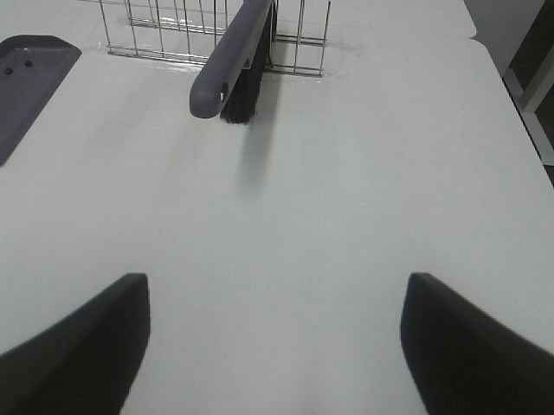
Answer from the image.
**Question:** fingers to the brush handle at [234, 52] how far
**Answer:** ~33.0cm

